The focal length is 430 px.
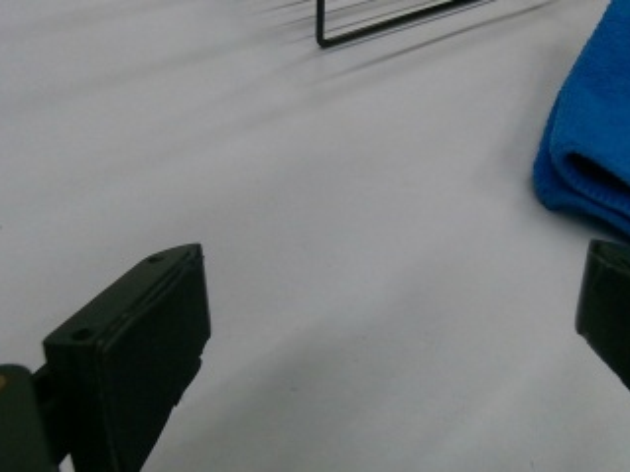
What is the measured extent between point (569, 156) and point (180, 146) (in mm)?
168

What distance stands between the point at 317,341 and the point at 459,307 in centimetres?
5.2

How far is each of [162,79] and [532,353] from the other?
207 mm

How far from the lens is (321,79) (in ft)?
0.736

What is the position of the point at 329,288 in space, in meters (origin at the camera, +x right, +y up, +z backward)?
(0.006, -0.018, -0.152)

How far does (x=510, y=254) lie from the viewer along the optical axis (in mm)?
162

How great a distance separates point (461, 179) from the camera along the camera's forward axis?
0.185m

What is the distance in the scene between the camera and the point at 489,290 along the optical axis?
15.2cm

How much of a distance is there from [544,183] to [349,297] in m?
0.101

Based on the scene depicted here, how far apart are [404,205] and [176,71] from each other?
138 mm

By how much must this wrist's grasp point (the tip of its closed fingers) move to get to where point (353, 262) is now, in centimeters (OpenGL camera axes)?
(-0.4, -0.2, -4.6)

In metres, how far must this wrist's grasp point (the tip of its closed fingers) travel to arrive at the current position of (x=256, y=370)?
0.055

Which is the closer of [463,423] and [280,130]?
[463,423]

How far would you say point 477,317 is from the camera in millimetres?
146

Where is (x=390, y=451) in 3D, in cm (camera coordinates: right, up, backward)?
(2.2, -6.2, -12.0)

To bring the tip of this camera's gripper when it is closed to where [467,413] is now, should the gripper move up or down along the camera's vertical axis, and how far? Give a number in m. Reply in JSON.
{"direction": "down", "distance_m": 0.047}

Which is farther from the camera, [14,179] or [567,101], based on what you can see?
[567,101]

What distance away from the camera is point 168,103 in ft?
0.684

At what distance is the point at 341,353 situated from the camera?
0.138 metres

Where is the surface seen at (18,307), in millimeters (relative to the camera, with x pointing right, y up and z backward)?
(-95, -23, -145)

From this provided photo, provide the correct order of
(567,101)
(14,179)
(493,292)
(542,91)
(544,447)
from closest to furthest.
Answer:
(544,447)
(493,292)
(14,179)
(567,101)
(542,91)

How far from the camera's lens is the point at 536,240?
166mm

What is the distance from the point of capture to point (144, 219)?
16.8 cm

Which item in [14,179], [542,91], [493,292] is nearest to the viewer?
[493,292]

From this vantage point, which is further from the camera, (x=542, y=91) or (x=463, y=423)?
(x=542, y=91)

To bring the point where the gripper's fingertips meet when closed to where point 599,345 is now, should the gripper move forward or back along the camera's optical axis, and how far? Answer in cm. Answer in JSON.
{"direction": "back", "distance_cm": 2.9}

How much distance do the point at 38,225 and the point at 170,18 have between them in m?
0.152
